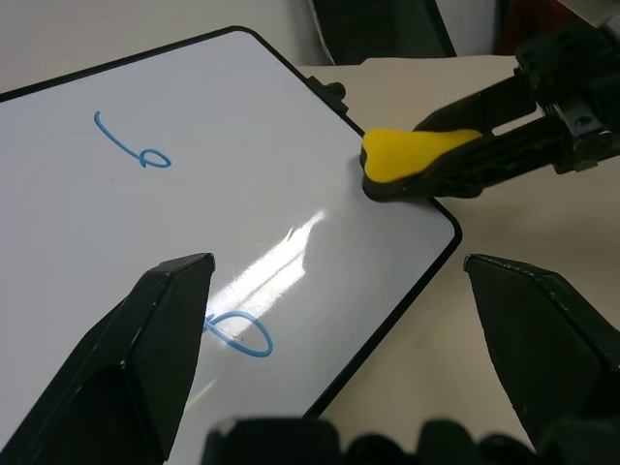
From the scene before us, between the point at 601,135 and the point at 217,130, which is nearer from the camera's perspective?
the point at 601,135

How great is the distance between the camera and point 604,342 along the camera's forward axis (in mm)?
61

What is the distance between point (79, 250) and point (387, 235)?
143 millimetres

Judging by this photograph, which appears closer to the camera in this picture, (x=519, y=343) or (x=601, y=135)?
(x=519, y=343)

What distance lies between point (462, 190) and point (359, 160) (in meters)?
0.062

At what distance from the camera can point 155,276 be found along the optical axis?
76 mm

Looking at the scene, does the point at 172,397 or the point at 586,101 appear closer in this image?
the point at 172,397

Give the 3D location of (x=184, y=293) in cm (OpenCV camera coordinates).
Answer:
(-2.6, 1.2, 8.1)

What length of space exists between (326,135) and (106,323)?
188 millimetres

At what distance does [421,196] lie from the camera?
200 millimetres

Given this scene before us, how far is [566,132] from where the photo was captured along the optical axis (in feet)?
0.510

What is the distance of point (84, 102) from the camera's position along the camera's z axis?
0.671 feet

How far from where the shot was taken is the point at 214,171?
0.654ft

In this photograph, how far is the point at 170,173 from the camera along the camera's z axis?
193mm

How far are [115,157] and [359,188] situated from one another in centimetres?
12.7

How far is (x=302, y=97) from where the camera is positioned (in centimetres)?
24.5

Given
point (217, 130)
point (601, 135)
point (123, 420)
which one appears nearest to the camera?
point (123, 420)

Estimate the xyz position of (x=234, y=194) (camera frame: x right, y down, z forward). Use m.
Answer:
(-0.038, -0.021, 0.195)

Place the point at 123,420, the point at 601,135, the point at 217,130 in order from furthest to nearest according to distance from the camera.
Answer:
the point at 217,130, the point at 601,135, the point at 123,420

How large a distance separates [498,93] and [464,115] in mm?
18

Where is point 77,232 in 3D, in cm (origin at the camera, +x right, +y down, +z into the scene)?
(-10.1, -0.2, 16.6)

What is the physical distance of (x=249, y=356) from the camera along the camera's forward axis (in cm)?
15.3

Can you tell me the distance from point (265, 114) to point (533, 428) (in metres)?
0.203
